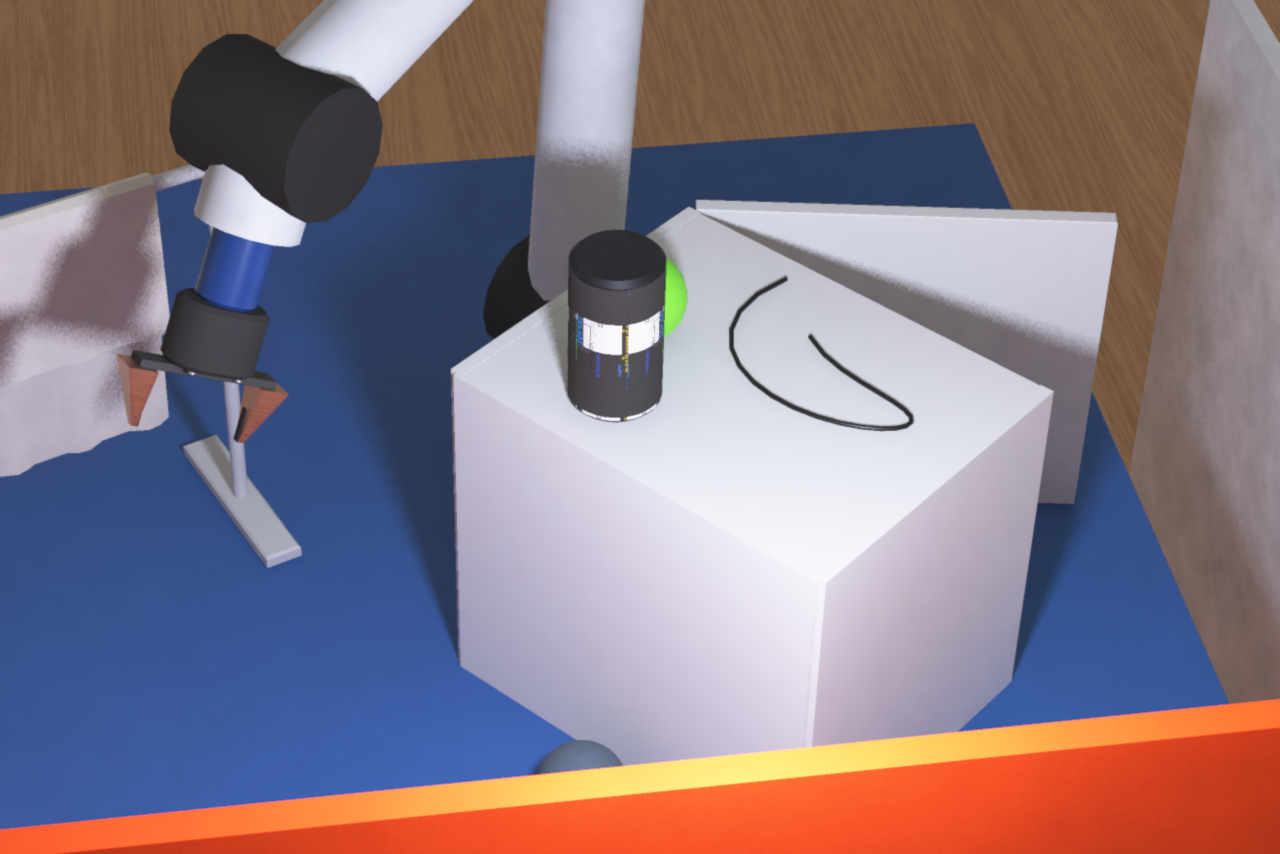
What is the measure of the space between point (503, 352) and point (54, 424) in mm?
391

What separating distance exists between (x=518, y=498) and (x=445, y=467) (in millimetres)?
349

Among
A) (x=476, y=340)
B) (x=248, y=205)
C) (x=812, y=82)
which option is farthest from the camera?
(x=812, y=82)

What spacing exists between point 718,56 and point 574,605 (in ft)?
8.148

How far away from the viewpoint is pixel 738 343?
2.072m

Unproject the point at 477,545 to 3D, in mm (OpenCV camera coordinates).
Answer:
(-119, 87, 2124)

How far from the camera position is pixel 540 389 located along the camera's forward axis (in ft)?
6.652

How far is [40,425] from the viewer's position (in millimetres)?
2215

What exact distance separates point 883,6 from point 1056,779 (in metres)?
3.158

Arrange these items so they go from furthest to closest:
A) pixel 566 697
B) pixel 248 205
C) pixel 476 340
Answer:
1. pixel 476 340
2. pixel 566 697
3. pixel 248 205

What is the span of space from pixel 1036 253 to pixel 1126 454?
157.9 cm

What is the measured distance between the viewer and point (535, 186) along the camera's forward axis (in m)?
2.240

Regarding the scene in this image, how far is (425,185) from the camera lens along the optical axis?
270.7 cm

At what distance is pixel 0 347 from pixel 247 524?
0.287 meters

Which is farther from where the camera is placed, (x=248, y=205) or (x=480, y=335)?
(x=480, y=335)

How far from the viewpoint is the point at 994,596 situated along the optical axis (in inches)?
83.41

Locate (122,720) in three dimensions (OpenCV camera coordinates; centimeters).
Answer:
(-38.7, 21.9, 217.0)

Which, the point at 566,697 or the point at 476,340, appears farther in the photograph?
the point at 476,340

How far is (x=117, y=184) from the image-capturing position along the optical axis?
6.912 ft

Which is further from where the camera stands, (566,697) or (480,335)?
(480,335)

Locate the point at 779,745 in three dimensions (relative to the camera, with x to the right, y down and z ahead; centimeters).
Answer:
(9.6, 21.9, 199.7)

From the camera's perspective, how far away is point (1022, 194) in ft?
13.754

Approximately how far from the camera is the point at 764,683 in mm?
1973
